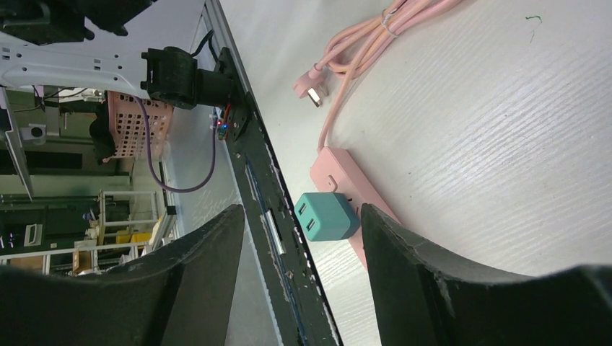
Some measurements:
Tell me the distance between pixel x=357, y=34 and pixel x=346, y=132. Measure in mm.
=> 98 mm
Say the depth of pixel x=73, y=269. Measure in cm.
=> 327.1 cm
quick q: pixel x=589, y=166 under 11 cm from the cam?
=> no
